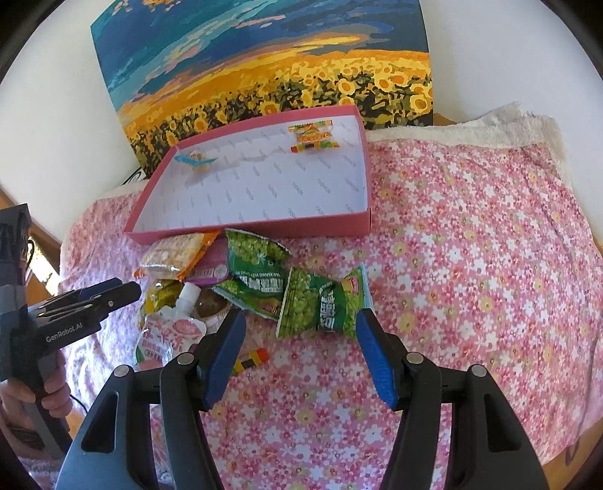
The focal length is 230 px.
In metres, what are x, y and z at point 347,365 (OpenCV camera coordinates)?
(0.031, 0.076, 0.142)

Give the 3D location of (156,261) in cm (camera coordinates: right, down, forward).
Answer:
(-13.1, 0.8, 17.9)

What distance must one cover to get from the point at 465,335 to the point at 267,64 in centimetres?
34.6

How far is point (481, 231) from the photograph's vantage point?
6.26 inches

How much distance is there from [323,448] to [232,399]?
0.249ft

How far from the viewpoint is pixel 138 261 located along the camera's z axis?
24.2cm

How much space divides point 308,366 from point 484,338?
5.19 inches

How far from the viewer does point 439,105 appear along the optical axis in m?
0.253

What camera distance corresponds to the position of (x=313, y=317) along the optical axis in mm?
146

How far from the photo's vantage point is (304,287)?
0.156m

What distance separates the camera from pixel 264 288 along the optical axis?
164mm

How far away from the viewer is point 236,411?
0.455 ft

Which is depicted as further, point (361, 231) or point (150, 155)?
point (150, 155)

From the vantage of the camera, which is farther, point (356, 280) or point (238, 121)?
point (238, 121)

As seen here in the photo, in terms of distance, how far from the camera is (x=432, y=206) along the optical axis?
181 mm

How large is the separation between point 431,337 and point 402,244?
7.6 cm

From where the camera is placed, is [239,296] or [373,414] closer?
[373,414]
